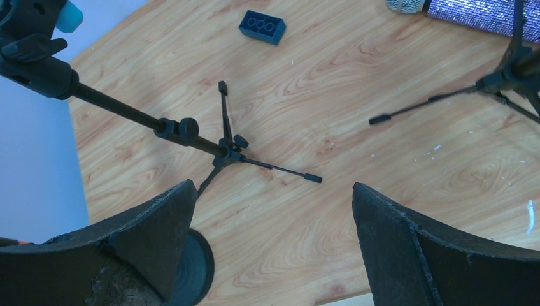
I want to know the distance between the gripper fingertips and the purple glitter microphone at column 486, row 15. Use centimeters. Looks like 32.4 cm.
